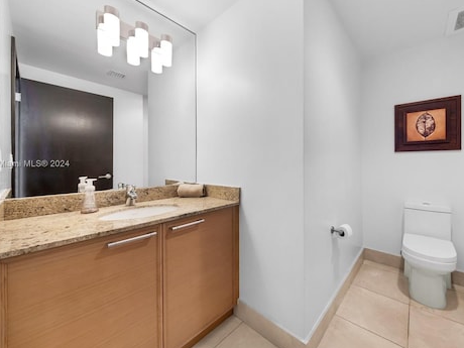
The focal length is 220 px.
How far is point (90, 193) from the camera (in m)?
1.27
